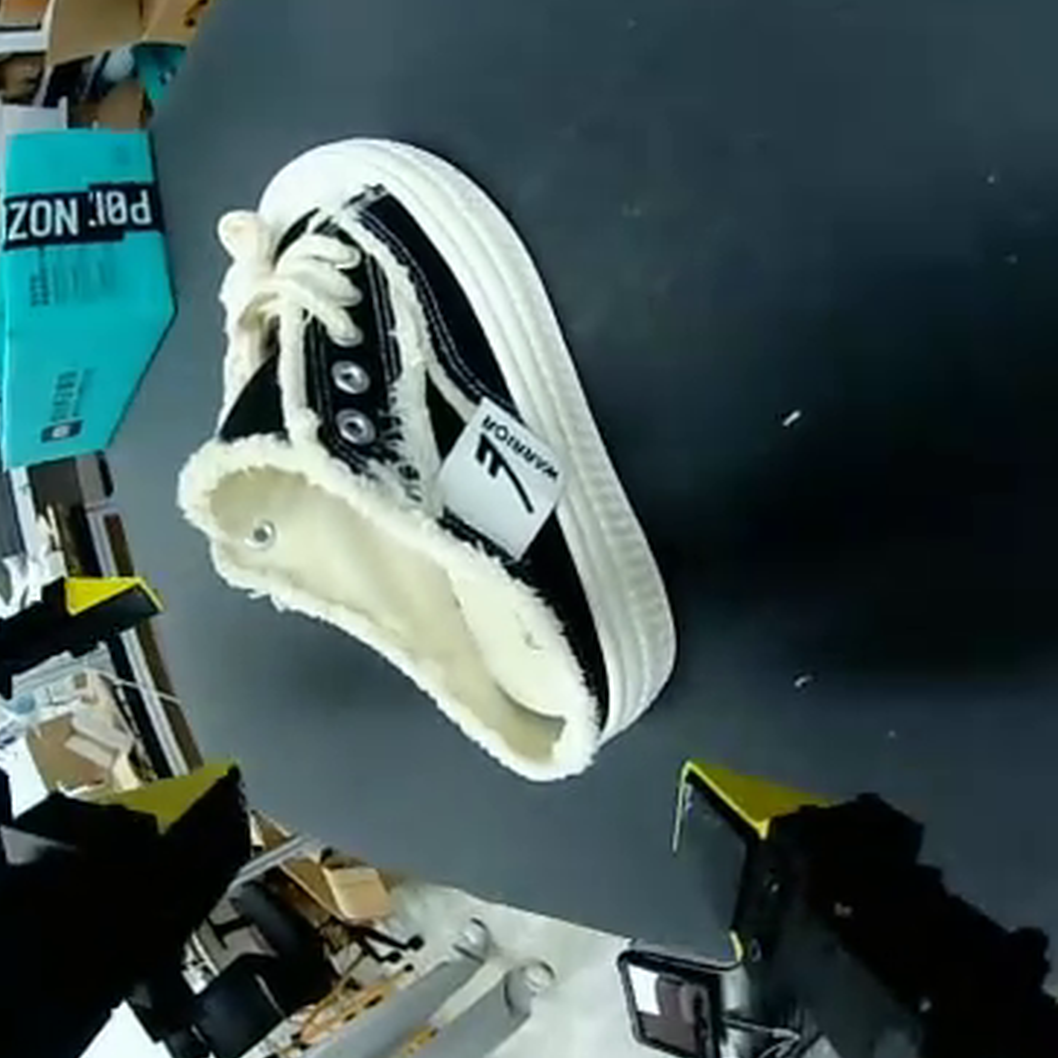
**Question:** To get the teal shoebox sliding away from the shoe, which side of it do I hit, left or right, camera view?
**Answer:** right

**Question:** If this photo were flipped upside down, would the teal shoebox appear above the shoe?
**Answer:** no

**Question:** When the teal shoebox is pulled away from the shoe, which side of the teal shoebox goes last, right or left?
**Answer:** right

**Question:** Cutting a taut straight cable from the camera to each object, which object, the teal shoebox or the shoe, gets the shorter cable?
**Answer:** the shoe

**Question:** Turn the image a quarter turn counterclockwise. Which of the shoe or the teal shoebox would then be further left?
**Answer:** the teal shoebox

